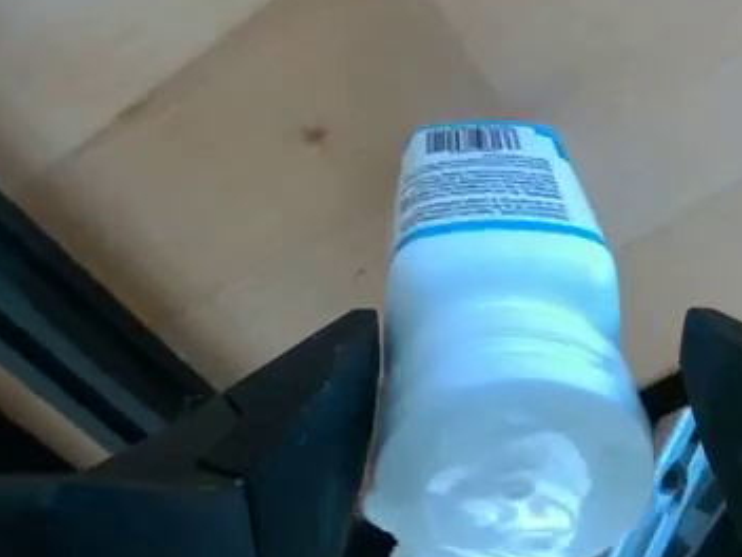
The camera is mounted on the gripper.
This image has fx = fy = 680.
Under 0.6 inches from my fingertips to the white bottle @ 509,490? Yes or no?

No.

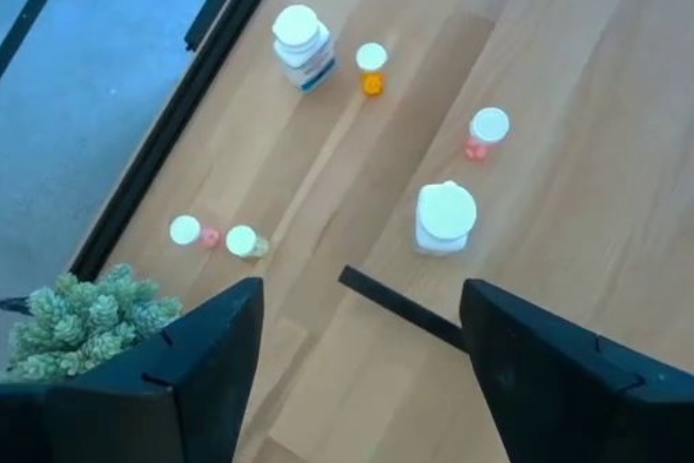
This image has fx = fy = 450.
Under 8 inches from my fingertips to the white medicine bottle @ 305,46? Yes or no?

No.

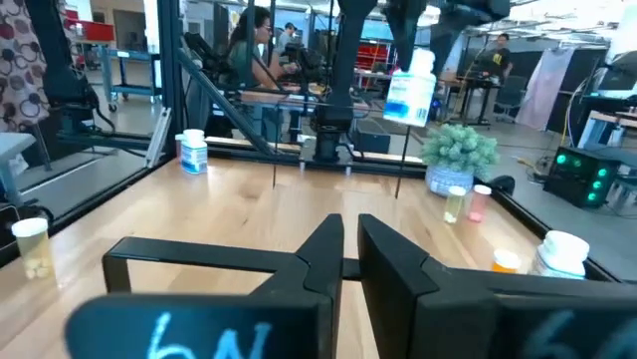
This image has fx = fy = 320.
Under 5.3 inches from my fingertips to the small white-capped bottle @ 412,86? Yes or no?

No.

